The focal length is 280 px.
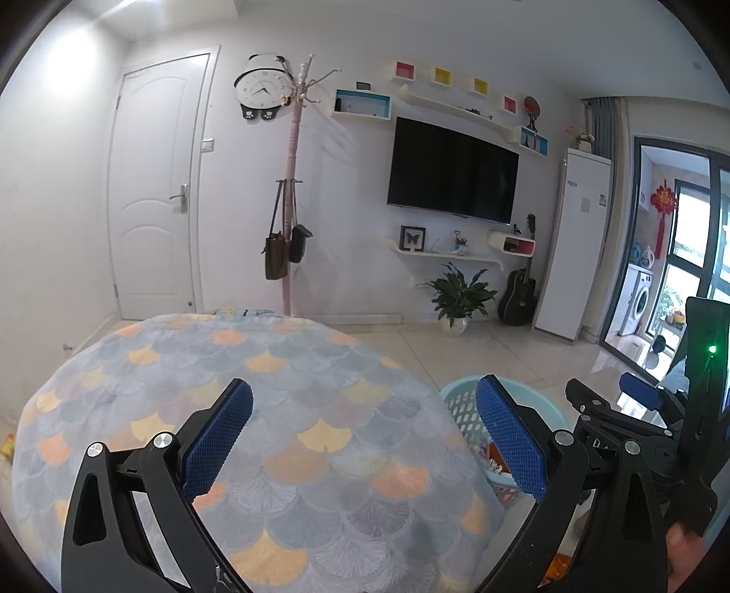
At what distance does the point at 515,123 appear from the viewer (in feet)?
5.701

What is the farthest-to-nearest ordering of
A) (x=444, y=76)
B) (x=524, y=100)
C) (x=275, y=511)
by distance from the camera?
(x=524, y=100) > (x=444, y=76) > (x=275, y=511)

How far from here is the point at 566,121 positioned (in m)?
1.772

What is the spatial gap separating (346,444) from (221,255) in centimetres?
180.4

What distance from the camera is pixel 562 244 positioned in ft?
6.357

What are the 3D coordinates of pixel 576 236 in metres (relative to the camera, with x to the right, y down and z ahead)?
(1.783, -0.560, 1.839)

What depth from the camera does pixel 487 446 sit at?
19.44 inches

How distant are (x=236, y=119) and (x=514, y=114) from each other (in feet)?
6.937

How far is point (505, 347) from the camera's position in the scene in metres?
1.967

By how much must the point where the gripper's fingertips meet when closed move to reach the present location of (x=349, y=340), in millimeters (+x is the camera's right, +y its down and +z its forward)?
(-26, 27, 319)

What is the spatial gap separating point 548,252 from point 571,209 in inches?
22.14

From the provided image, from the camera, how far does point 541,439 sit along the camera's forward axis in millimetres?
66

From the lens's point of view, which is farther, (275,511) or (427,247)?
(427,247)

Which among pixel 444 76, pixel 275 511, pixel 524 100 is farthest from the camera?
pixel 524 100

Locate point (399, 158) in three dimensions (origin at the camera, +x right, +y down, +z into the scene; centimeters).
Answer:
(22.1, -94.2, 166.7)

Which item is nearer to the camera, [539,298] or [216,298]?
[216,298]

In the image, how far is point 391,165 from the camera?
1.682 meters

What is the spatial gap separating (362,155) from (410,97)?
21.41 inches

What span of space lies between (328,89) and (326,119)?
234 mm

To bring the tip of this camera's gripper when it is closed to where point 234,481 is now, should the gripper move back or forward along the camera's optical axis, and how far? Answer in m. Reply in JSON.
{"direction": "forward", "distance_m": 0.062}

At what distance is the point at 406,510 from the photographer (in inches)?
7.65

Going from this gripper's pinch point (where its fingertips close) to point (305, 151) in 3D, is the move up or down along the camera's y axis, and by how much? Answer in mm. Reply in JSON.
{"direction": "up", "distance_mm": 1004}

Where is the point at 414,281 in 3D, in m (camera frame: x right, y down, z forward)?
(0.363, -0.158, 2.094)

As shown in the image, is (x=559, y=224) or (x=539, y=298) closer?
(x=559, y=224)

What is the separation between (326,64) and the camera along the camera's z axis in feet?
4.479

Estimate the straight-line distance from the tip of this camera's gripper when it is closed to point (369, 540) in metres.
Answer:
0.157

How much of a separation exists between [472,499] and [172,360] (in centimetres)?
40.5
